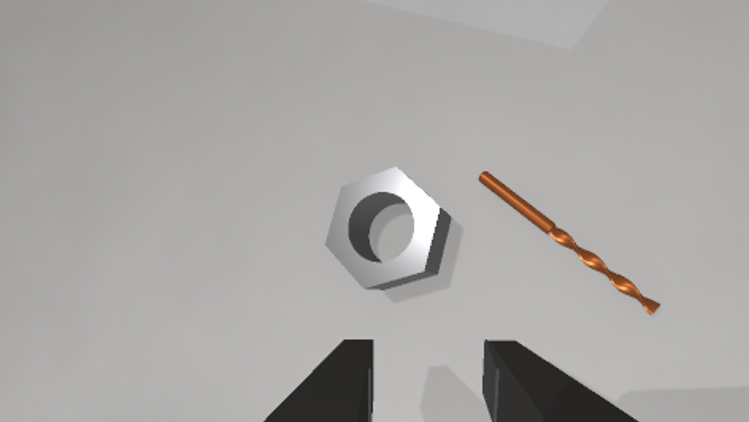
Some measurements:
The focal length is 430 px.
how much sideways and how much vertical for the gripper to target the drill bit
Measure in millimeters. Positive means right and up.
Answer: [49, 26]
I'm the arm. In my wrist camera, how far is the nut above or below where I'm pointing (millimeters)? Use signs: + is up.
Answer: 31
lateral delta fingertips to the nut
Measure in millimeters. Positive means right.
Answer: -21
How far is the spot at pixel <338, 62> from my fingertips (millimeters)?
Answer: 138
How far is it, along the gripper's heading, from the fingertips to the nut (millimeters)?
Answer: 54
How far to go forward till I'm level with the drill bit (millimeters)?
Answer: 34
